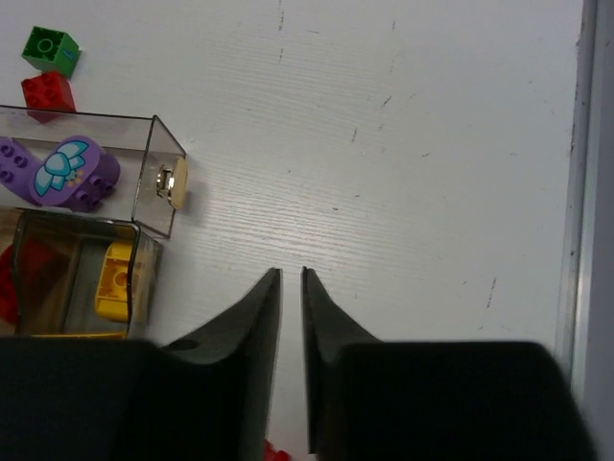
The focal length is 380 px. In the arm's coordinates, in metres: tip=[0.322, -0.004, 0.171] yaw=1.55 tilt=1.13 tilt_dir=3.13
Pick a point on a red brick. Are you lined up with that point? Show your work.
Red brick: at (48, 93)
Going straight down, the gripper lands at: (302, 303)
Gap right in the picture ≈ -0.222 m
Gap up in the picture ≈ 0.173 m
Picture right, in the arm's axes = (cos(yaw), sin(yaw)) = (cos(1.55), sin(1.55)) = (0.021, 1.000)
Picture up, in the arm's axes = (-sin(yaw), cos(yaw)) = (-1.000, 0.021)
Move = gap right · picture right + gap up · picture up = -0.222 · (0.021, 1.000) + 0.173 · (-1.000, 0.021) = (-0.178, -0.218) m
Goal = tip + move = (0.322, -0.004) + (-0.178, -0.218) = (0.144, -0.222) m
Length of the move = √((-0.178)² + (-0.218)²) = 0.281 m
Lined up (within 0.02 m)? 0.281 ≥ 0.02, so no
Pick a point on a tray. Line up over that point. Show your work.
Tray: at (153, 144)
Going straight down, the gripper lands at: (302, 303)
Gap right in the picture ≈ -0.105 m
Gap up in the picture ≈ 0.105 m
Picture right, in the arm's axes = (cos(yaw), sin(yaw)) = (cos(1.55), sin(1.55)) = (0.021, 1.000)
Picture up, in the arm's axes = (-sin(yaw), cos(yaw)) = (-1.000, 0.021)
Move = gap right · picture right + gap up · picture up = -0.105 · (0.021, 1.000) + 0.105 · (-1.000, 0.021) = (-0.107, -0.103) m
Goal = tip + move = (0.322, -0.004) + (-0.107, -0.103) = (0.215, -0.107) m
Length of the move = √((-0.107)² + (-0.103)²) = 0.149 m
Lined up already (within 0.02 m)? 0.149 ≥ 0.02, so no
